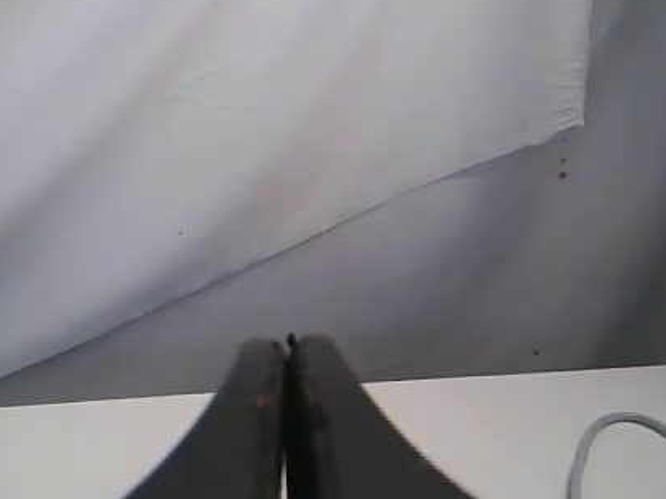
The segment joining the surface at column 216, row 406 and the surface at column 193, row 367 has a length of 93 centimetres.
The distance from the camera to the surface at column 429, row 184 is 100 centimetres.
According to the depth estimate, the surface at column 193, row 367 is 100 centimetres from the camera.
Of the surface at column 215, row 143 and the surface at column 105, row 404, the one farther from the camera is the surface at column 215, row 143.
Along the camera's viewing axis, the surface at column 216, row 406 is 9 centimetres out.
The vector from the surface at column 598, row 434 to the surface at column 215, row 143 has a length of 48 centimetres.
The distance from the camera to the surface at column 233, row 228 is 93 centimetres.
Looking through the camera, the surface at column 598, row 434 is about 69 centimetres away.
